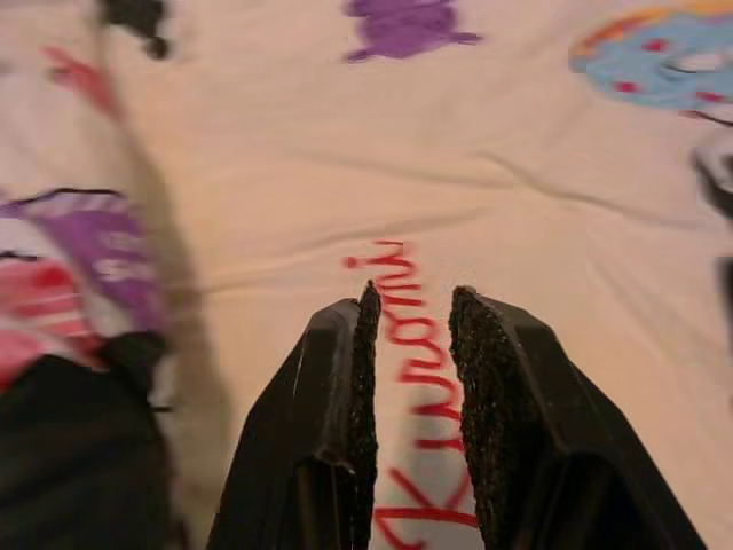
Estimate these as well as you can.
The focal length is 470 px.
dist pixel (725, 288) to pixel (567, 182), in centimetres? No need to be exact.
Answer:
That's roughly 9 centimetres.
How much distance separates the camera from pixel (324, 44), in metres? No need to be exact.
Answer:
Looks like 0.33 metres.
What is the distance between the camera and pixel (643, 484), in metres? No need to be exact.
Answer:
Roughly 0.06 metres from the viewpoint.
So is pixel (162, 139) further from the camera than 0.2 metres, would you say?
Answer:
Yes
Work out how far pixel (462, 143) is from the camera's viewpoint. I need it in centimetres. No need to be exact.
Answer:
Pixel (462, 143) sits about 27 centimetres away.
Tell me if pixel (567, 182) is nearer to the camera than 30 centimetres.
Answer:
Yes
